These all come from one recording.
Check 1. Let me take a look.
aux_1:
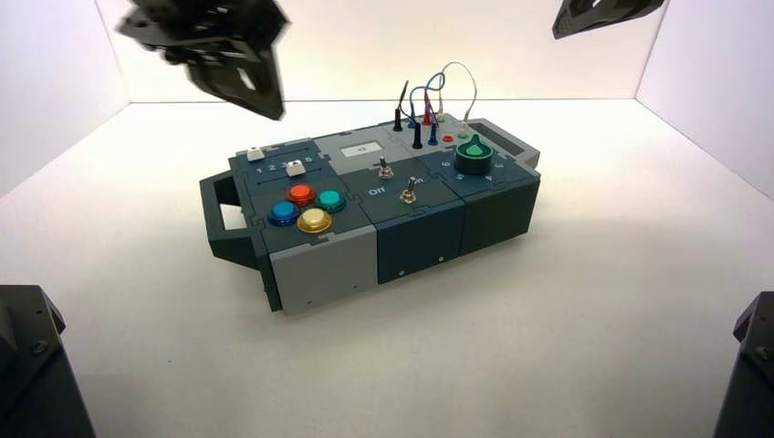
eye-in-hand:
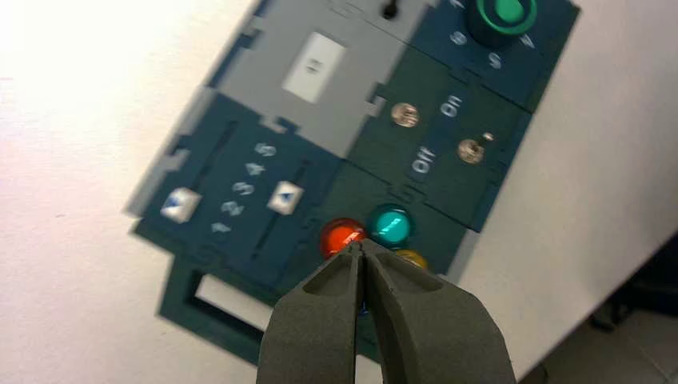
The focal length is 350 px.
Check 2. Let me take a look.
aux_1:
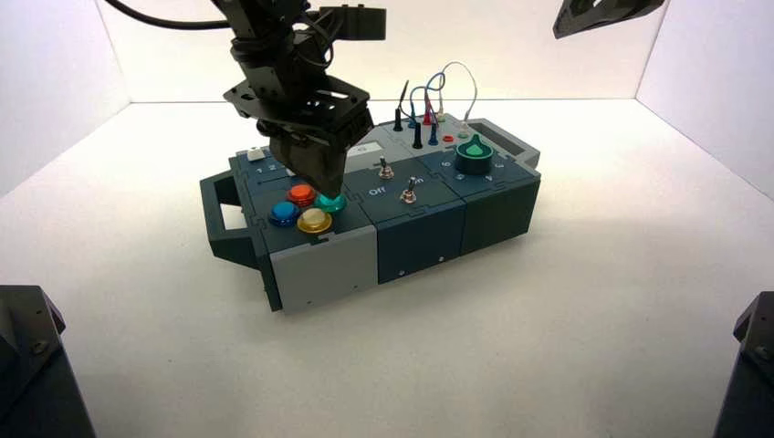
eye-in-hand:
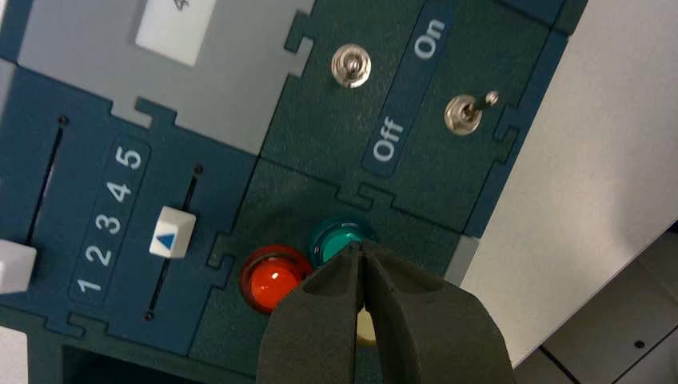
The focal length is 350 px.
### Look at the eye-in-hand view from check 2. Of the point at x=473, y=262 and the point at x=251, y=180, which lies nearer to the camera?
the point at x=251, y=180

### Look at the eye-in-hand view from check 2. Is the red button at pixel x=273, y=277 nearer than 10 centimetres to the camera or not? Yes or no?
no

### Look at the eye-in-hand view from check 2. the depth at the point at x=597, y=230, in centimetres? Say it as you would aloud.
twenty-six centimetres

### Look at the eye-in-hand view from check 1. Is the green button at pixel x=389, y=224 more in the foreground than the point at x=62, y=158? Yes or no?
yes

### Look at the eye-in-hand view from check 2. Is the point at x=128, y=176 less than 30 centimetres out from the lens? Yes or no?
yes

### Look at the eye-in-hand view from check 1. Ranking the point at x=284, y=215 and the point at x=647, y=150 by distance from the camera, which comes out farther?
the point at x=647, y=150

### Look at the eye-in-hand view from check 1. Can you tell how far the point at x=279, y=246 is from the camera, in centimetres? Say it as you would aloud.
twenty-three centimetres

